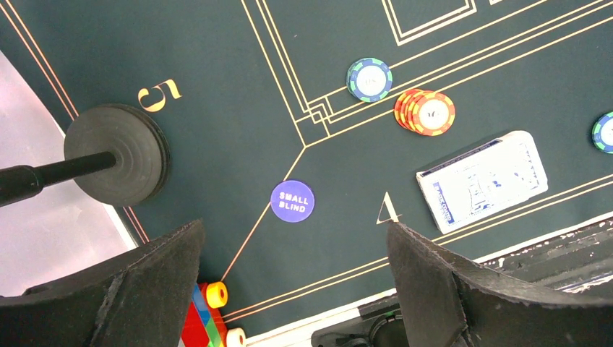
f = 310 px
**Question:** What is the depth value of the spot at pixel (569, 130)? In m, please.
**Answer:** about 0.311 m

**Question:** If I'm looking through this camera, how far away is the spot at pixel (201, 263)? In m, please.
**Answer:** about 0.361 m

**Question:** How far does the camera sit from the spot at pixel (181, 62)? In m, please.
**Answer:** about 0.312 m

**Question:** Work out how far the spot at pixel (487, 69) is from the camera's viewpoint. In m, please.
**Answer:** about 0.301 m

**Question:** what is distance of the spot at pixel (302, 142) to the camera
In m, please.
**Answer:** about 0.325 m

